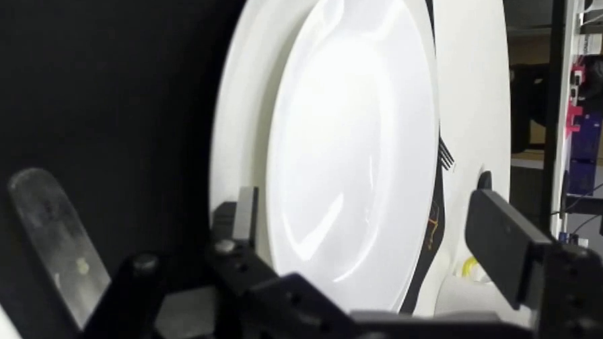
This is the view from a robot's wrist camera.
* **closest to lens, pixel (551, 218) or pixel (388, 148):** pixel (388, 148)
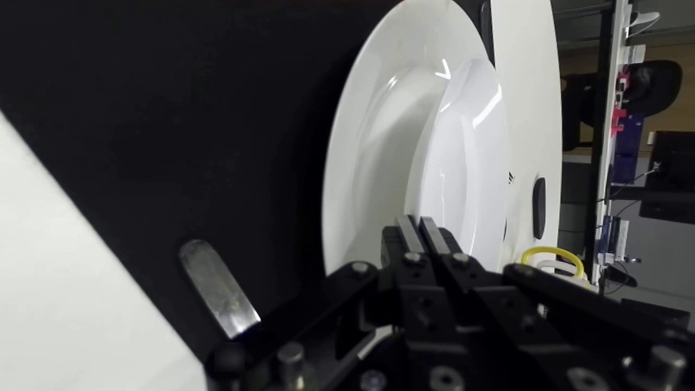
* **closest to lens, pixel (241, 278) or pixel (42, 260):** pixel (42, 260)
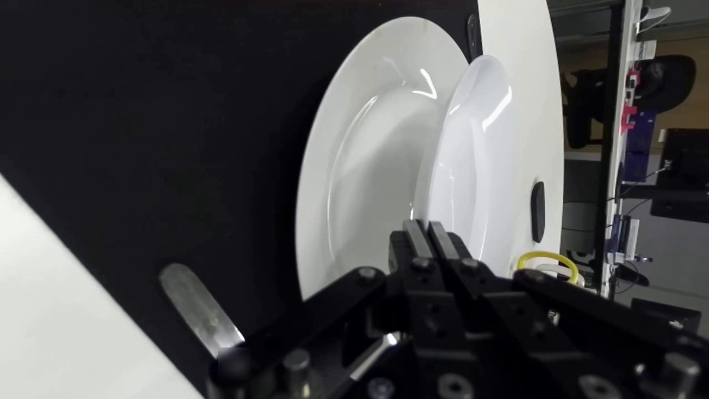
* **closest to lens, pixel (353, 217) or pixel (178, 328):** pixel (178, 328)
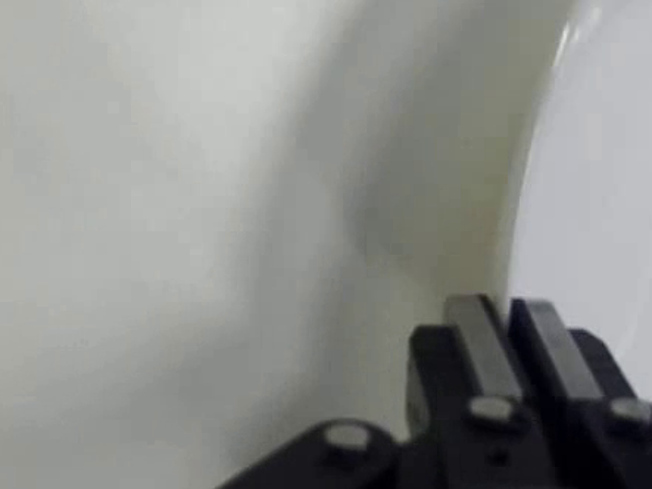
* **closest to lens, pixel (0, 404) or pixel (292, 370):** pixel (0, 404)
